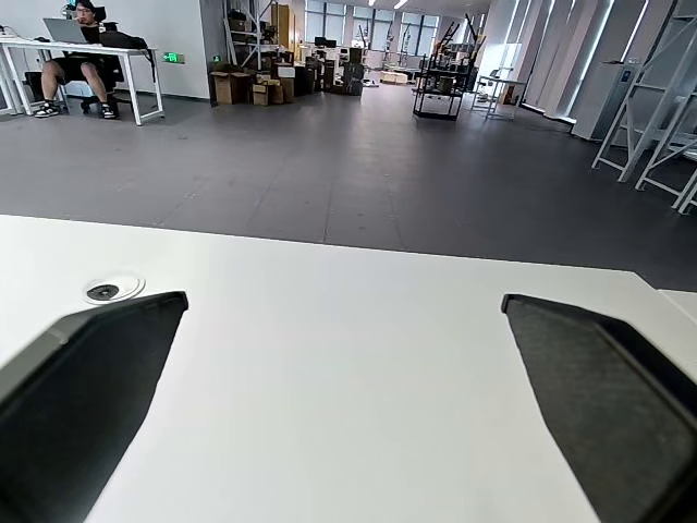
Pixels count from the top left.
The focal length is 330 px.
Depth estimate for the surface at column 164, row 254, please. [metres] A rough figure will do. Just the number.
0.42

Depth estimate for the surface at column 528, row 283, please. [metres] A rough figure will do. Just the number.
0.45

Depth estimate for the surface at column 24, row 300, please. [metres] A rough figure will do. Just the number.
0.33

Depth estimate for the surface at column 142, row 229, please. [metres] A rough figure will do. Just the number.
0.46

Depth estimate for the surface at column 441, row 406, please. [metres] A rough figure will do. Just the number.
0.28

Depth estimate for the surface at column 330, row 378, please. [metres] A rough figure will do. Just the number.
0.29

Could you estimate how far the surface at column 247, row 301 is from the camera, in metres? A rough figure will do. Just the number.
0.36

